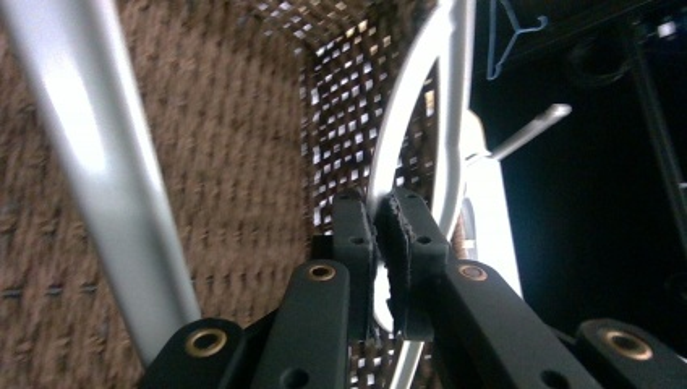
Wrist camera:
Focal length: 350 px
Which is the more faraway one, the woven basket wall located at (243, 122) or the spot at pixel (60, 318)?
=> woven basket wall located at (243, 122)
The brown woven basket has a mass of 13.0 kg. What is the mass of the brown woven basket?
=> The brown woven basket has a mass of 13.0 kg.
Which has the lower depth value, the spot at pixel (627, 47) or the spot at pixel (49, 277)?
=> spot at pixel (49, 277)
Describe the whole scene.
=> A black gripper with brass-colored rings at its joints reaches toward a pale, curved, rod-like piece beside a brown woven surface. A thick silver bar slants across the left side. The right side is mostly dark, with a blue hanger-like shape near the top.
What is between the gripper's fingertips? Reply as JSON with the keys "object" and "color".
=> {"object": "curved, rod-like piece", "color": "white or silver"}
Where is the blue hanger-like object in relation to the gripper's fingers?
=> It is in the background, above and to the right of the gripper's fingers.
